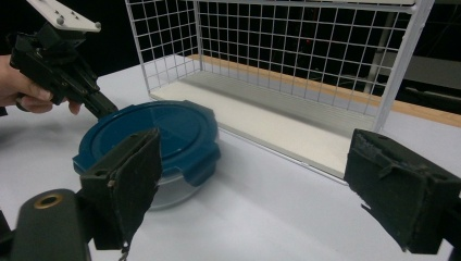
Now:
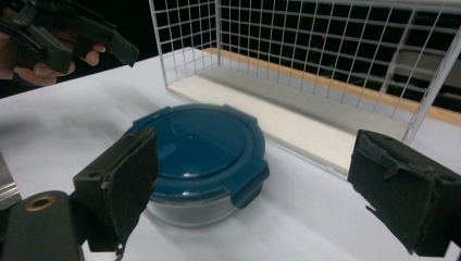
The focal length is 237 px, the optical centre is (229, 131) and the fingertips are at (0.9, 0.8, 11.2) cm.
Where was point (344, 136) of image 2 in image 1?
[320, 133]
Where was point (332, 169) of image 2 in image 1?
[307, 164]
